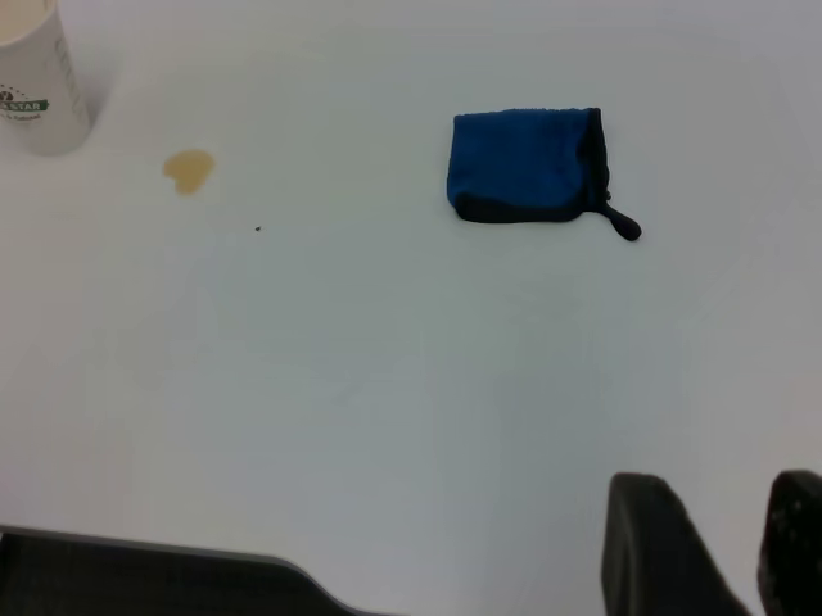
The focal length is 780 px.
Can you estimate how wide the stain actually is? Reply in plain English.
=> Looks like 3.8 cm.
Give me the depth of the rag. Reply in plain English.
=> It's 62.2 cm away.
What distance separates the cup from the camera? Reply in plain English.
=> Maybe 58.1 cm.
